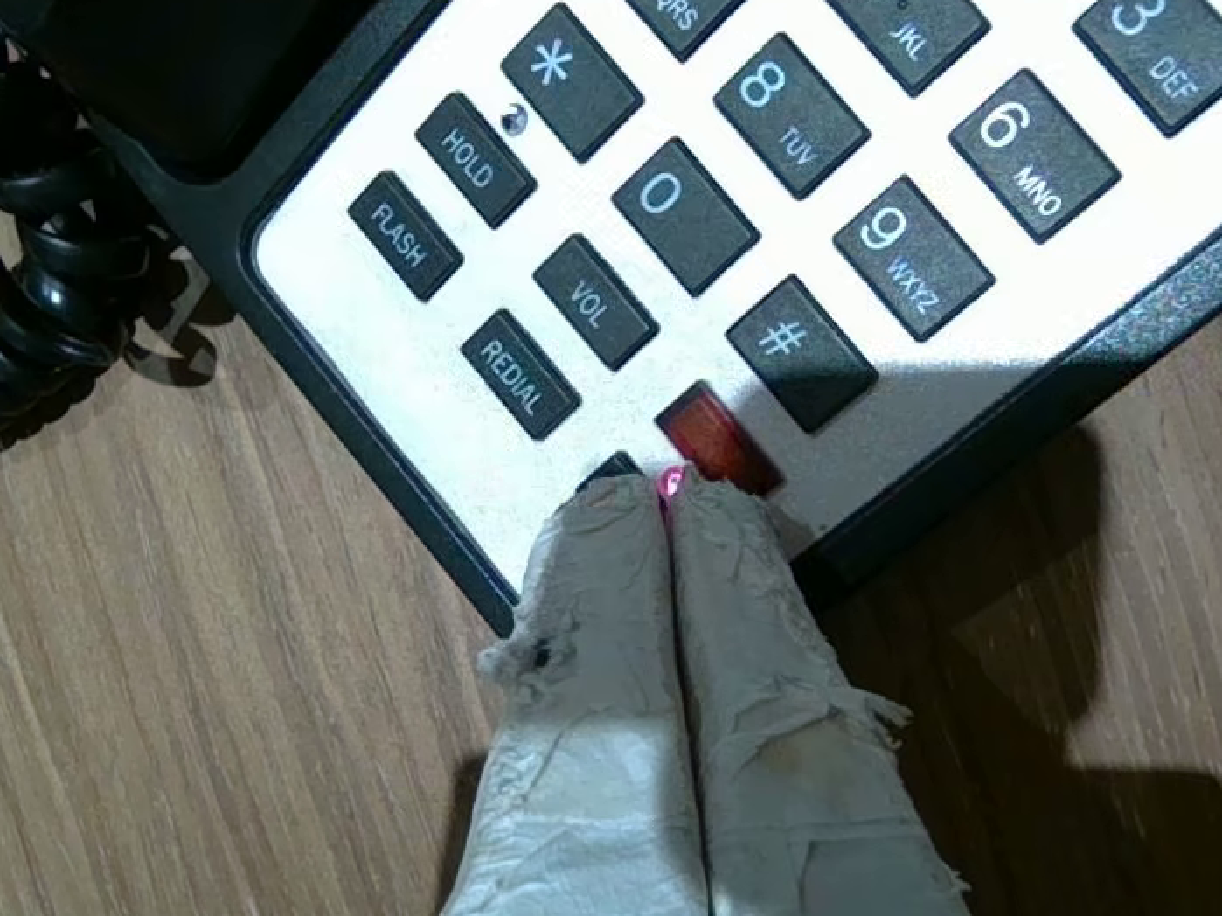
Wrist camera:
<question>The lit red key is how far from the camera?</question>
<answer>13 centimetres.</answer>
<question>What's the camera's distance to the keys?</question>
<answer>12 centimetres.</answer>
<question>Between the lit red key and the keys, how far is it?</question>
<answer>3 centimetres.</answer>
